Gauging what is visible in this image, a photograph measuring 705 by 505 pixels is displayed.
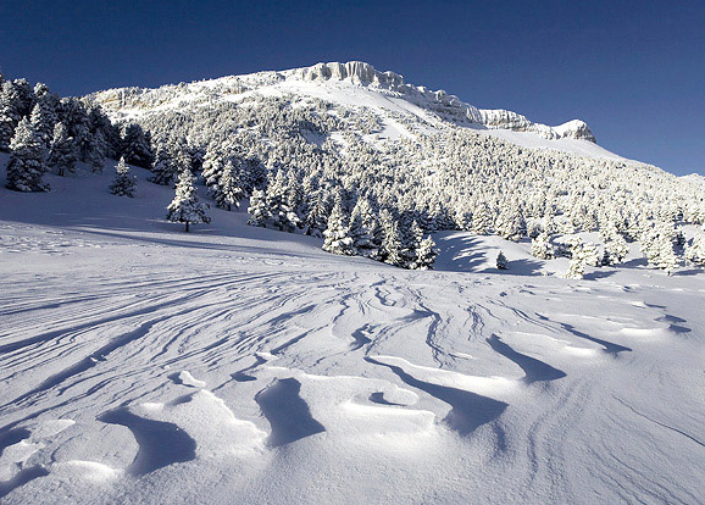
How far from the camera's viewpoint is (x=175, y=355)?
3036 mm

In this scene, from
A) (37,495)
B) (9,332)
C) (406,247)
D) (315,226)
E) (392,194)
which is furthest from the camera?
(392,194)

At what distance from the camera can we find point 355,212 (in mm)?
33336

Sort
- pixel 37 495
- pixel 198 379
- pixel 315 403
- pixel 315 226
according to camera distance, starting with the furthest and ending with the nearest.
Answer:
pixel 315 226 → pixel 198 379 → pixel 315 403 → pixel 37 495

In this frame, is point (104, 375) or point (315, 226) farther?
point (315, 226)

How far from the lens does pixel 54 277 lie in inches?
265

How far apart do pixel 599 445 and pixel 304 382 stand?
1.69 m

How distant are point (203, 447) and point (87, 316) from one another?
356 cm

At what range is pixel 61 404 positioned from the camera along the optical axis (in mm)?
2141

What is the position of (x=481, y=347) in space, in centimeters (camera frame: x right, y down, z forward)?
(119, 87, 325)

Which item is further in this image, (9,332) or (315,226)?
(315,226)

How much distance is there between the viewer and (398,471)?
4.93 ft

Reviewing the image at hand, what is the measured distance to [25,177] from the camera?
30.8m

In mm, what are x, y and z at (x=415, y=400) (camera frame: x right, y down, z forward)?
(374, 877, 2087)

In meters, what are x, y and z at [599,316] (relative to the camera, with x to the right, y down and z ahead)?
(3.21, 0.83, 4.54)

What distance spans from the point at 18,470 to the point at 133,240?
1905cm

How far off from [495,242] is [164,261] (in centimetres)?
4462

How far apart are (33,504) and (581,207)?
3393 inches

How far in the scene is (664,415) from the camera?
78.7 inches

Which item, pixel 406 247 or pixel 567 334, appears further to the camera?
pixel 406 247

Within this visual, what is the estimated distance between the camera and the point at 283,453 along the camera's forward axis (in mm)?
1595

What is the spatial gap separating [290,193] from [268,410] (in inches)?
1598

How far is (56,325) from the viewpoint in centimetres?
383
